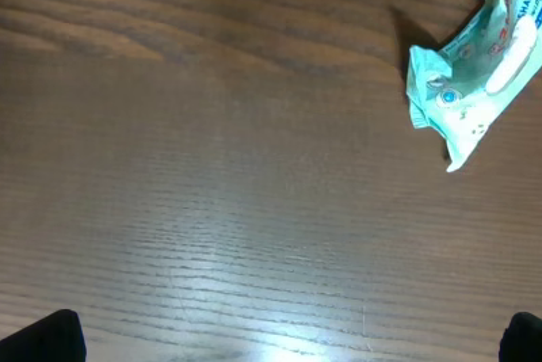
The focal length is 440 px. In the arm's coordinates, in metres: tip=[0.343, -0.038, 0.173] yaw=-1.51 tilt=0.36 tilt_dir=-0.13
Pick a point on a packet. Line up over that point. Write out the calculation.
Packet: pixel (468, 77)
Where the gripper would land: (267, 205)
Error right in the image ≈ 0.109 m
Error up in the image ≈ 0.076 m
Image right, in the arm's axes = (cos(yaw), sin(yaw)) = (cos(-1.51), sin(-1.51)) = (0.061, -0.998)
Image up, in the arm's axes = (-sin(yaw), cos(yaw)) = (0.998, 0.061)
Move = error right × image right + error up × image up = 0.109 × (0.061, -0.998) + 0.076 × (0.998, 0.061) = (0.082, -0.104) m
Goal = tip + move = (0.343, -0.038) + (0.082, -0.104) = (0.425, -0.142) m
Distance to move = √(0.082² + (-0.104)²) = 0.132 m
Already lined up (within 0.02 m)? 0.132 ≥ 0.02, so no
